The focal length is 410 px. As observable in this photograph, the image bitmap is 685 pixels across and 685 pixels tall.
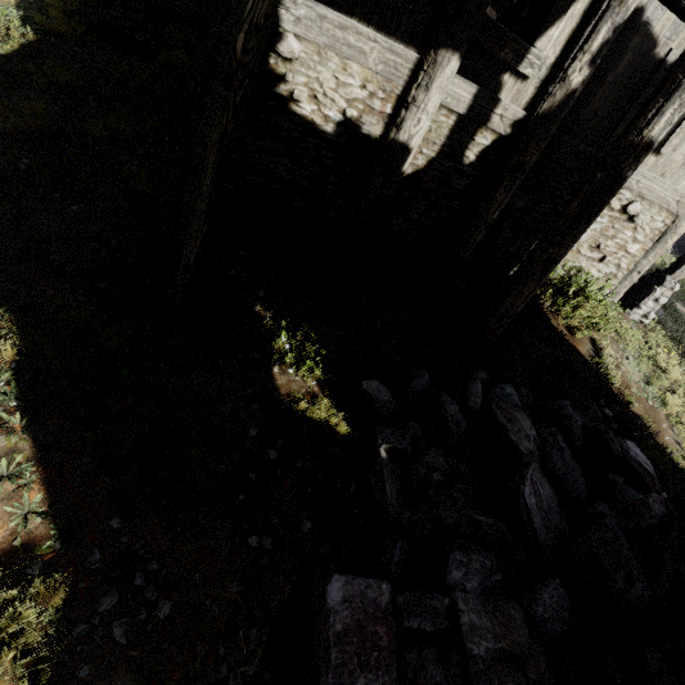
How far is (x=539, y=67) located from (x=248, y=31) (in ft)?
15.3

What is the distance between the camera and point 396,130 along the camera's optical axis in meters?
5.97

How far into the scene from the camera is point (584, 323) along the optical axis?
8.84 meters

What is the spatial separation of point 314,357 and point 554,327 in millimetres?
5491

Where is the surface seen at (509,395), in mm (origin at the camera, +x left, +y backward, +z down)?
(-2592, -6211, 800)

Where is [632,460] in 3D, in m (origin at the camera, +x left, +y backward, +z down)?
(-4.22, -5.78, 1.70)

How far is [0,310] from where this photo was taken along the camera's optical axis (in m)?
4.61

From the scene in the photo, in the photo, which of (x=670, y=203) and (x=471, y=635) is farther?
(x=670, y=203)

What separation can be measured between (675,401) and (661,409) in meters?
0.49

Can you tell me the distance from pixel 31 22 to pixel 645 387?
14.7 meters

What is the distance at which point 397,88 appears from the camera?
18.8 feet

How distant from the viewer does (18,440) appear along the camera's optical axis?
3890 millimetres

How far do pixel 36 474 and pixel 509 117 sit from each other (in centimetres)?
757

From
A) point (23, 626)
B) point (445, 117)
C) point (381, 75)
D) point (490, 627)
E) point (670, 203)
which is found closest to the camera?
point (23, 626)

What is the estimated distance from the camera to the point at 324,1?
499 cm

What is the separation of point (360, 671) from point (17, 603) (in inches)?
96.1

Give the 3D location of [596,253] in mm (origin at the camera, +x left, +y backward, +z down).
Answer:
(-5725, -8845, -1993)

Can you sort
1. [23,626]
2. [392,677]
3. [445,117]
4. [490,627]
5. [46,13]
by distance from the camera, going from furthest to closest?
[46,13], [445,117], [490,627], [23,626], [392,677]

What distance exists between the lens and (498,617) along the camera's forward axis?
11.6 ft

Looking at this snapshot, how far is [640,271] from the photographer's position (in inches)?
367

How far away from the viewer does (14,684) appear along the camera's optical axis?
2824 millimetres

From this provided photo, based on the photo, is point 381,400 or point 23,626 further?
point 381,400

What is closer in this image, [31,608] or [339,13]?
[31,608]
